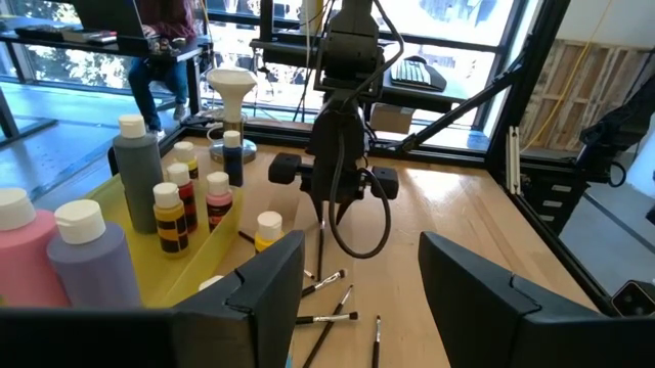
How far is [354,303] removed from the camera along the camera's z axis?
403mm

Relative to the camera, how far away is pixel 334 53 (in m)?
0.390

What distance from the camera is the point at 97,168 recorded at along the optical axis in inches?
85.14

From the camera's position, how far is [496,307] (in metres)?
0.065

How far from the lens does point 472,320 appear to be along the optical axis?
2.88 inches

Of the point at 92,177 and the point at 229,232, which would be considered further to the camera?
the point at 92,177

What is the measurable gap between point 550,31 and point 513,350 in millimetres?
758

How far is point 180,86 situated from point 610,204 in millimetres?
3335

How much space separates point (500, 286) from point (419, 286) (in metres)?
0.396

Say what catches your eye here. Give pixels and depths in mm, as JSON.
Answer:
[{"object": "yellow tray", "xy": [221, 250], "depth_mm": 431}]

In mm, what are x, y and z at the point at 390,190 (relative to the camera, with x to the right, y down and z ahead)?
(84, 5, 468)

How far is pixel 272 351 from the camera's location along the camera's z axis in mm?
72

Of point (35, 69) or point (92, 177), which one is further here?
point (35, 69)

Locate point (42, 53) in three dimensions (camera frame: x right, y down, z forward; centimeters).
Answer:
(-263.5, -122.4, 299.8)

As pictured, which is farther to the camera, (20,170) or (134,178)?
(20,170)

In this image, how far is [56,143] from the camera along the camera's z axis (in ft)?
7.816

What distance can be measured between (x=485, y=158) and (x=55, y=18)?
12.205 feet

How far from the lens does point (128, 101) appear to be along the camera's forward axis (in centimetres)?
319.9
